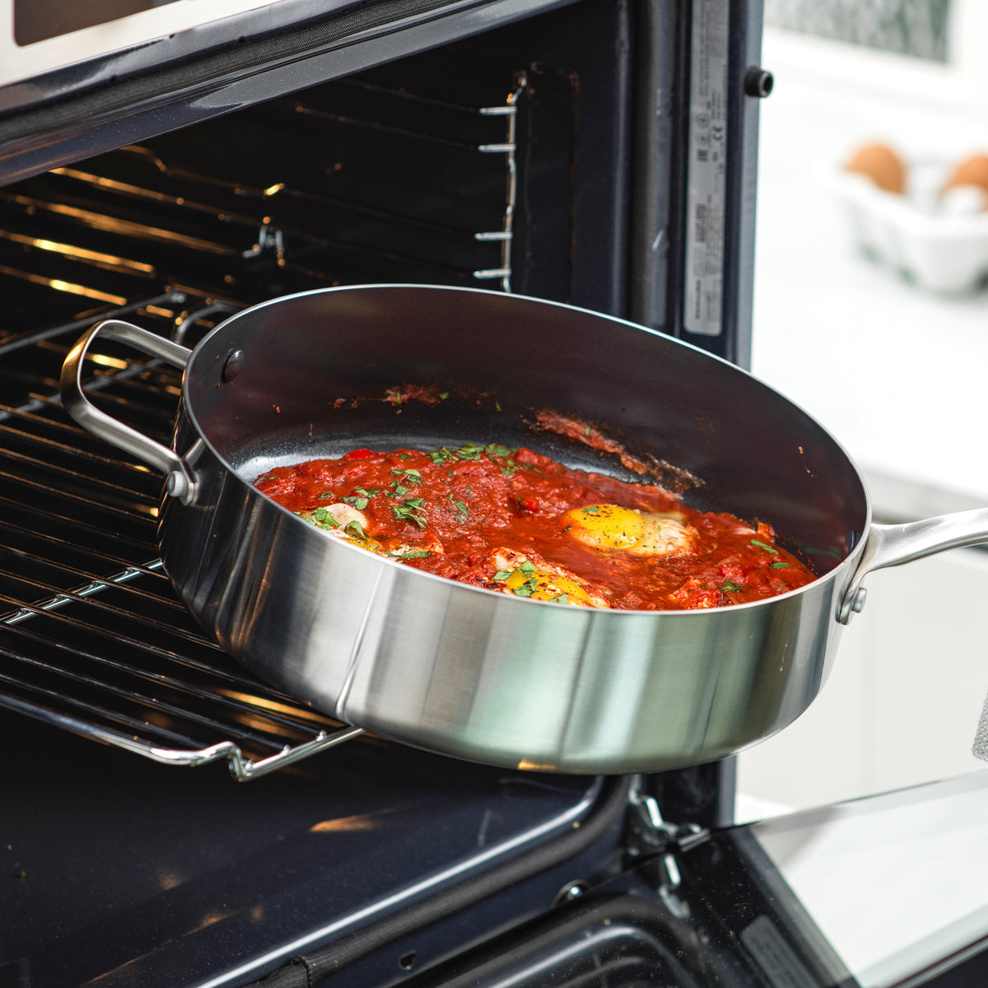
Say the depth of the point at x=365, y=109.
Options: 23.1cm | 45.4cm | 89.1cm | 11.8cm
89.1cm
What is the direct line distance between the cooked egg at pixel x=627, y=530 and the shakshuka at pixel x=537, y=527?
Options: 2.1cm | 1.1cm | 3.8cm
3.8cm
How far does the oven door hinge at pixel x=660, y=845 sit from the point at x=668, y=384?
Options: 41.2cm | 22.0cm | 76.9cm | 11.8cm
22.0cm
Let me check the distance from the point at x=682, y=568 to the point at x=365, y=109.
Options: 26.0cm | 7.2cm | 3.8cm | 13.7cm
26.0cm
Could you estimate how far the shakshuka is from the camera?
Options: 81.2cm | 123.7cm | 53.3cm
81.2cm
